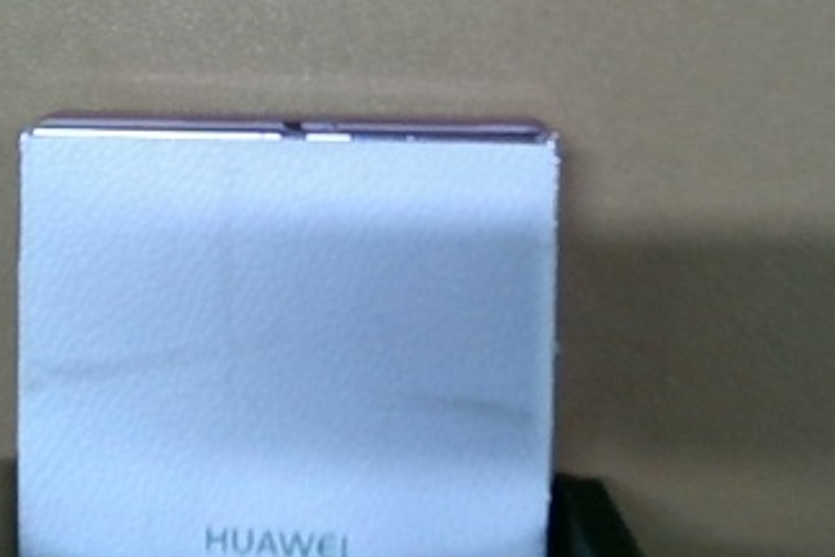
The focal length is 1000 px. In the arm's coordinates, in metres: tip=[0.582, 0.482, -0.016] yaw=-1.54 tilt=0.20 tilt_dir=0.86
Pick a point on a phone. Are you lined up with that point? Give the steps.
Phone: pixel (289, 422)
Spot straight below the gripper: (269, 504)
Gap right in the picture ~ 0.009 m
Gap up in the picture ~ 0.022 m
Picture right, in the arm's axes = (cos(yaw), sin(yaw)) = (cos(-1.54), sin(-1.54)) = (0.031, -1.000)
Picture up, in the arm's axes = (-sin(yaw), cos(yaw)) = (1.000, 0.031)
Move = gap right * picture right + gap up * picture up = 0.009 * (0.031, -1.000) + 0.022 * (1.000, 0.031) = (0.022, -0.008) m
New position = tip + move = (0.582, 0.482) + (0.022, -0.008) = (0.604, 0.474) m
Length of the move = sqrt(0.022**2 + (-0.008)**2) = 0.023 m
Lined up (within 0.02 m)? 0.023 >= 0.02, so no
